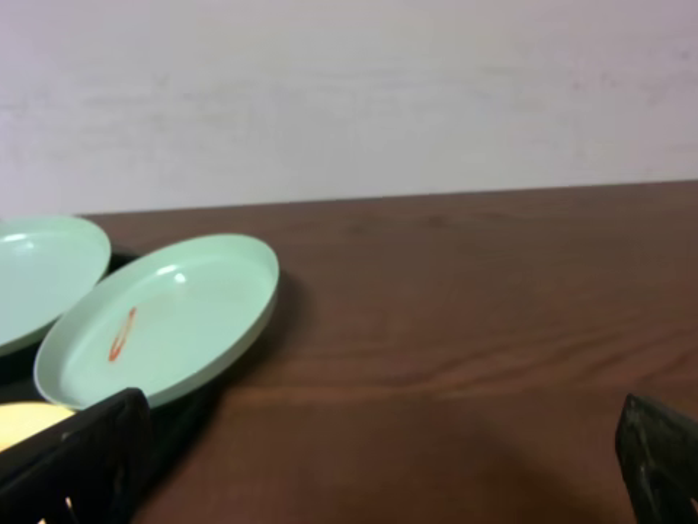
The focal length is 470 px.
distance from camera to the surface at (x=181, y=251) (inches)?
roughly 17.5 in
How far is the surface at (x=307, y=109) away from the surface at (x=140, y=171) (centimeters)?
roughly 22.4 cm
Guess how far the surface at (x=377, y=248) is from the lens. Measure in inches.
roughly 20.0 in
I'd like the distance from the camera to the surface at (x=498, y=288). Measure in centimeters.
roughly 42.2 cm
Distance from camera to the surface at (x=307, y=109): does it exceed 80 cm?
no
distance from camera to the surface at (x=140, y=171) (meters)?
roughly 0.602 m
